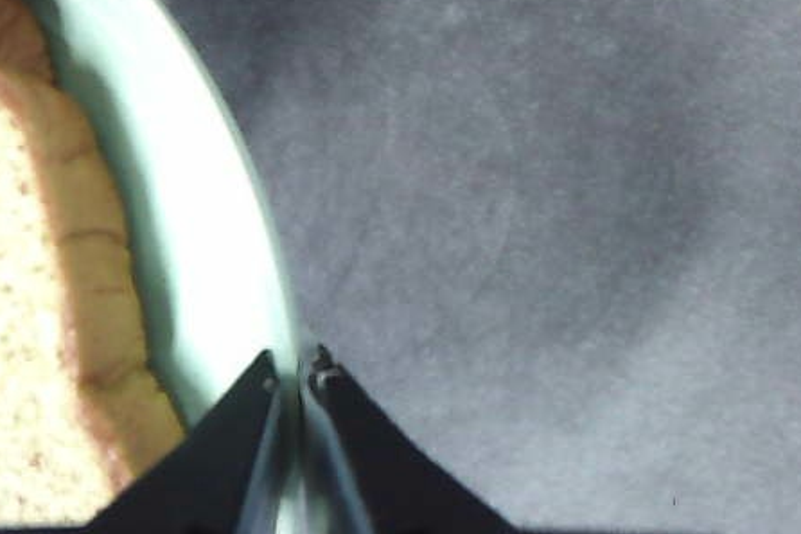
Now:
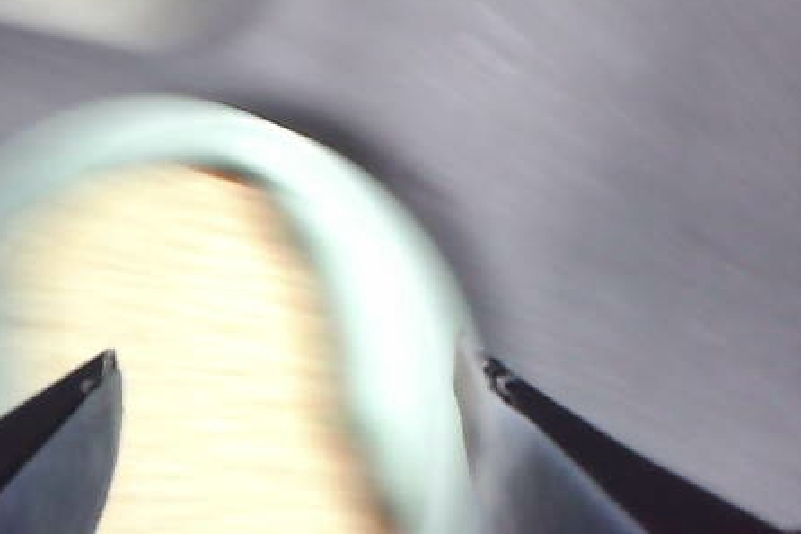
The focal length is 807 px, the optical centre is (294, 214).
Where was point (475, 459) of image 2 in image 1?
on the gripper
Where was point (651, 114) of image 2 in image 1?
out of view
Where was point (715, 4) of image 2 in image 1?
out of view
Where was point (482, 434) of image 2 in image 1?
on the gripper
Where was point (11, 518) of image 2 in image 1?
on the gripper
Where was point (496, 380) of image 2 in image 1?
on the gripper
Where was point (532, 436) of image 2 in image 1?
on the gripper
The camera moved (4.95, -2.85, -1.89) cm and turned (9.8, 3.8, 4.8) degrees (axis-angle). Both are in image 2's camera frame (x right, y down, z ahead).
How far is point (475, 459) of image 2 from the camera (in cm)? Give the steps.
Match in image 1: it moves with the camera, so can't triangulate
Estimated depth ≈ 12.5 cm
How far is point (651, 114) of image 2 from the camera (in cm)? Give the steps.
Match in image 1: out of view, so can't triangulate
Estimated depth ≈ 26.6 cm
